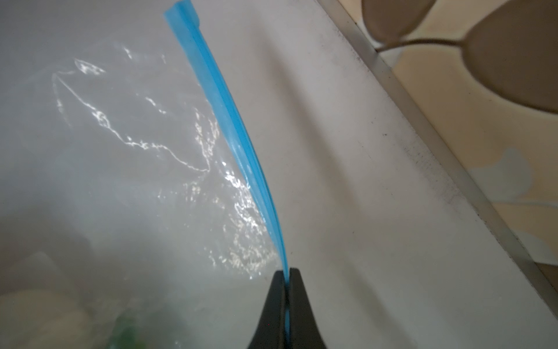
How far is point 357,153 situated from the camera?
171mm

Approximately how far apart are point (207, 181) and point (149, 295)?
80mm

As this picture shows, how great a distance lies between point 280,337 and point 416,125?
0.677 feet

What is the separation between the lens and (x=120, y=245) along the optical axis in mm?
131

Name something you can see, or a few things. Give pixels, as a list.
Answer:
- zipper (223, 105)

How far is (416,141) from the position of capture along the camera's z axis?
7.22 inches

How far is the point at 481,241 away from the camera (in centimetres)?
18.8

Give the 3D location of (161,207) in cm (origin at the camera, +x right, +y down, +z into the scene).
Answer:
(-8.8, 2.6, 13.8)

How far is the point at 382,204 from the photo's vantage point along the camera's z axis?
17.1 cm

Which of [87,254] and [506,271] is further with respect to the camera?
[506,271]

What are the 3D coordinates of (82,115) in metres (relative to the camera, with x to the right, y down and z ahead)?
(-0.139, -0.034, 0.133)

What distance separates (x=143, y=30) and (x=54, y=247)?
150 mm

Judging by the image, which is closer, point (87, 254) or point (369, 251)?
point (87, 254)

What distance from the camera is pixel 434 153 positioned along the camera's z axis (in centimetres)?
19.2

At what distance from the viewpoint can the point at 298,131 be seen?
0.16m

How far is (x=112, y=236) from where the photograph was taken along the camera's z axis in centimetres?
13.1
